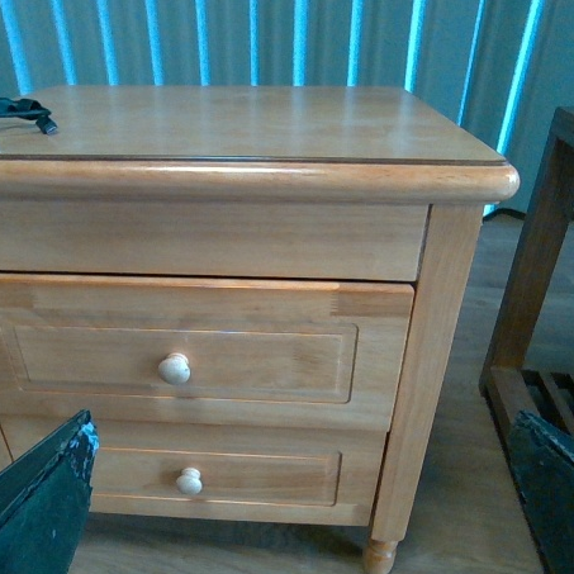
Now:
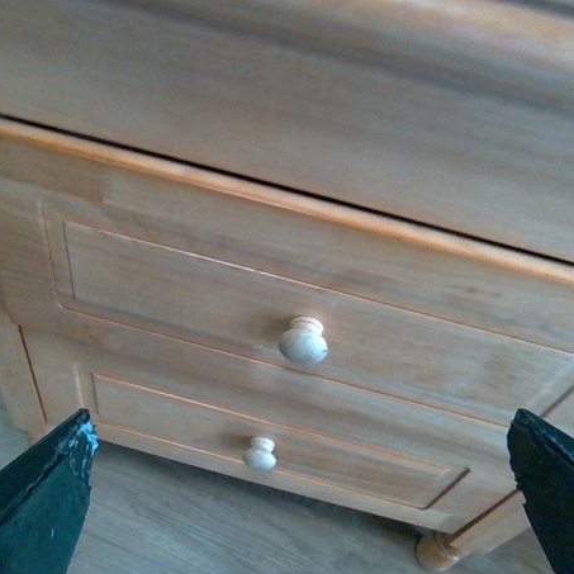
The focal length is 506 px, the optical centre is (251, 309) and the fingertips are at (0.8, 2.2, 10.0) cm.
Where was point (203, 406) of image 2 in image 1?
[139, 451]
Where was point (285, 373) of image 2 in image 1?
[179, 401]
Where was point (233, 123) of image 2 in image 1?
[95, 245]
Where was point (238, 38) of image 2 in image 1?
[84, 202]
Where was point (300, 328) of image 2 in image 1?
[169, 360]
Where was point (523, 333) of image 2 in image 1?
[302, 329]
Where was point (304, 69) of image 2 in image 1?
[121, 210]
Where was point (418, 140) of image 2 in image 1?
[190, 231]
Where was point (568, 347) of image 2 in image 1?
[332, 331]
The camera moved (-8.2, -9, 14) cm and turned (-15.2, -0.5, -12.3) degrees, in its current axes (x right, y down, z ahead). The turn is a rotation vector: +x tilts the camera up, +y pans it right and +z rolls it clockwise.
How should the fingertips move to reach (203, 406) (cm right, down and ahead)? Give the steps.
Same point in image 1: (139, 451)
Lens distortion: small
With the camera's turn undone = (139, 451) rotated by (15.2, 0.5, 12.3) degrees = (134, 289)
Shift in y = 289 - 406 = -117 px
Pixels from centre = 289 - 309 = -20 px
Depth = (focal length * move down - pixels from centre * move ahead) / shift = (506 * (-9) - (-20) * 14) / (-117) = (-4554 - (-280)) / (-117) = -4274 / (-117) = 36.5 cm
Right of the camera = (x - centre x) * depth / focal length = (203 - 251) * 36.5 / 506 = -3.5 cm
Down from the camera = (y - centre y) * depth / focal length = (406 - 309) * 36.5 / 506 = 7.0 cm
Offset = (right, down, depth) - fingertips = (-3.5, 7.0, 36.5) - (0.8, 2.2, 10.0) = (-4.3, 4.8, 26.5) cm
If I closed now, would that point be between the fingertips? no
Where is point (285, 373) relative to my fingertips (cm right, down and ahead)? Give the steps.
Same point in image 1: (179, 401)
Lens distortion: small
With the camera's turn undone = (179, 401) rotated by (15.2, 0.5, 12.3) degrees = (181, 250)
Shift in y = 250 - 373 = -123 px
Pixels from centre = 250 - 309 = -59 px
Depth = (focal length * move down - pixels from centre * move ahead) / shift = (506 * (-9) - (-59) * 14) / (-123) = (-4554 - (-826)) / (-123) = -3728 / (-123) = 30.3 cm
Right of the camera = (x - centre x) * depth / focal length = (285 - 251) * 30.3 / 506 = 2.0 cm
Down from the camera = (y - centre y) * depth / focal length = (373 - 309) * 30.3 / 506 = 3.8 cm
Offset = (right, down, depth) - fingertips = (2.0, 3.8, 30.3) - (0.8, 2.2, 10.0) = (1.2, 1.6, 20.3) cm
If I closed now, would that point be between the fingertips? no
